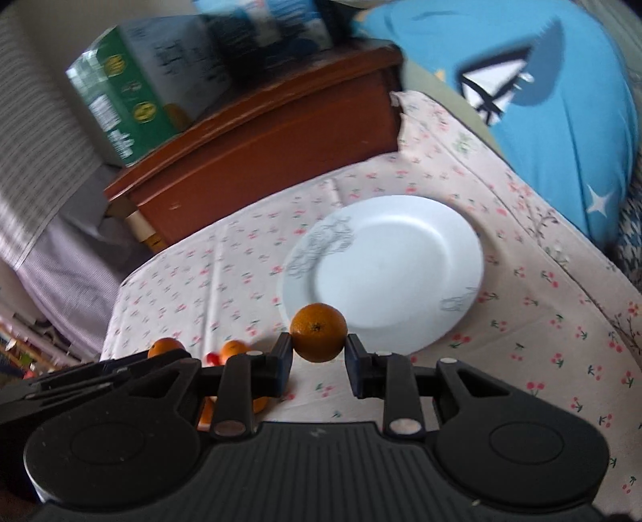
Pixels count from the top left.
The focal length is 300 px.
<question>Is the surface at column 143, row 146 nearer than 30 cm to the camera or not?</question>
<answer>Nope</answer>
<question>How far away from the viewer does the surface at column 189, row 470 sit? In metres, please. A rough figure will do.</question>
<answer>0.04 m</answer>
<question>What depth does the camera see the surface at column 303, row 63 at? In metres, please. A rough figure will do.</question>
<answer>0.39 m</answer>
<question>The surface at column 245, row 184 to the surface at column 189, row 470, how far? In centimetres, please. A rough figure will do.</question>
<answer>44 cm</answer>
